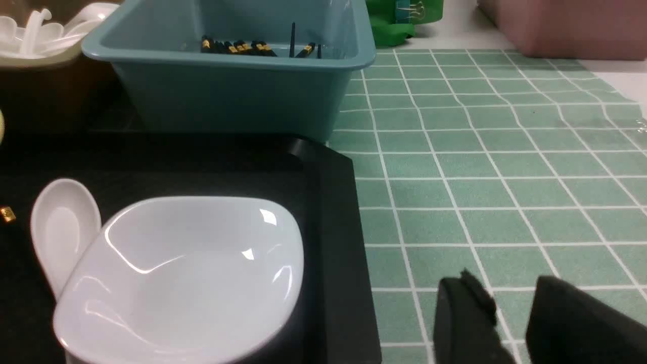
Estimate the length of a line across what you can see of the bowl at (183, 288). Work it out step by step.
Real size ≈ 12.5 cm
Edges: (68, 280), (302, 278)
Size in pixels = √((302 - 68)² + (280 - 278)²) = 234 px
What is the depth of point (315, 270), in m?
0.291
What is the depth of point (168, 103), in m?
0.380
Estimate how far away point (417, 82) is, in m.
0.532
